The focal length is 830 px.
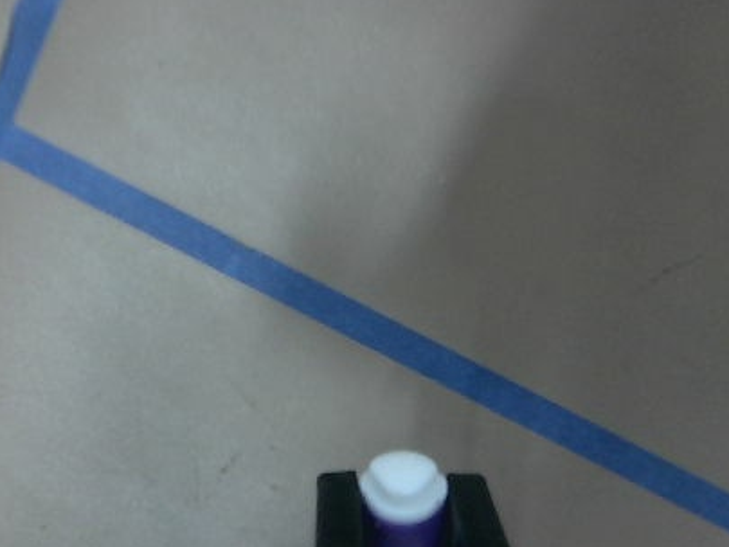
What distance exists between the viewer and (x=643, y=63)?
0.20 metres

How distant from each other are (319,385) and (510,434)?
5.3 cm

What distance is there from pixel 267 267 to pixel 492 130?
0.225 ft

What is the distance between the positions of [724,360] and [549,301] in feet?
0.16

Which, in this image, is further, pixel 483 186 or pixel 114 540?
pixel 114 540

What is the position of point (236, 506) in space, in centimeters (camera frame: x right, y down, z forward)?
(-3.6, 6.6, 24.0)

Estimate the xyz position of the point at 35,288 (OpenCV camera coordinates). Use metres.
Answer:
(-0.090, 0.004, 0.225)

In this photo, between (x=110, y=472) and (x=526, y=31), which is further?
(x=110, y=472)

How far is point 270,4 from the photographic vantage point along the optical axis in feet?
0.67

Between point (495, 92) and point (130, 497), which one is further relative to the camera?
point (130, 497)

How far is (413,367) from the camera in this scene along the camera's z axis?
0.23m

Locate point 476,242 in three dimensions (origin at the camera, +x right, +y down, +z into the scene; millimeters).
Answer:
(29, -8, 218)

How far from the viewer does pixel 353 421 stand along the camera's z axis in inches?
9.14

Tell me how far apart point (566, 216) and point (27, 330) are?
0.486ft

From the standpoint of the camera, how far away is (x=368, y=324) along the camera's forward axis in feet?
0.74

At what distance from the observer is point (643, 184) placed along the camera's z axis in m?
0.21

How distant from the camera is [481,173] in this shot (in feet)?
0.70

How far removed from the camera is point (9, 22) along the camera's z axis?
20.7 cm

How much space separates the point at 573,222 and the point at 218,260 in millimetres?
93

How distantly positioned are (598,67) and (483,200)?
0.04 metres

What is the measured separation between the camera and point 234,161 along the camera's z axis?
0.21 meters
